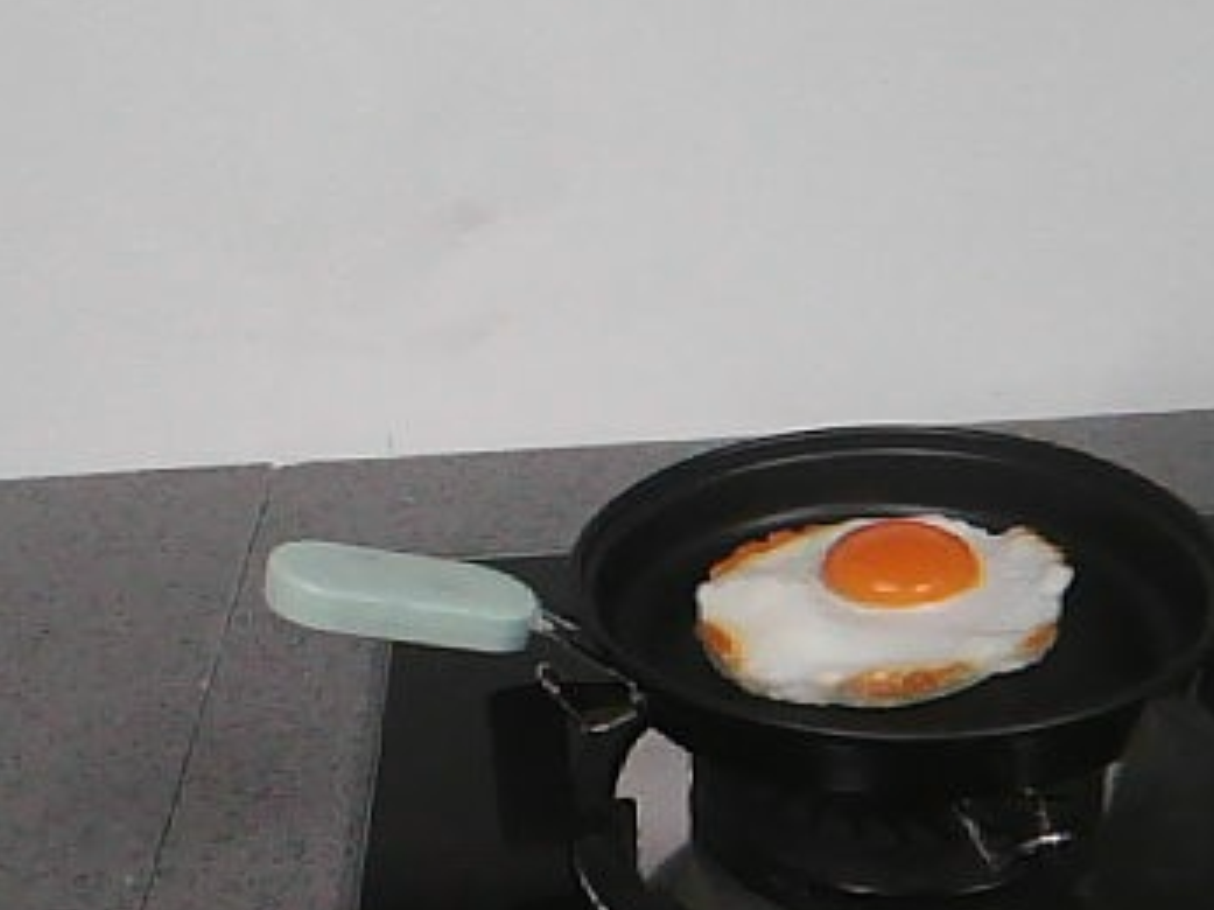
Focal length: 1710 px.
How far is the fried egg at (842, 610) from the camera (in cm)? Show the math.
Actual size ≈ 9.2 cm
Endpoints: (697, 610), (1058, 610)
Size in pixels = 1058 − 697 = 361 px
Distance from the camera = focal length × actual size ÷ size in pixels = 1710 × 9.2 ÷ 361 = 43.6 cm
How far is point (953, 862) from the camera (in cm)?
42.1
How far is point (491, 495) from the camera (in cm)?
69.2
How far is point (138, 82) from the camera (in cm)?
65.6
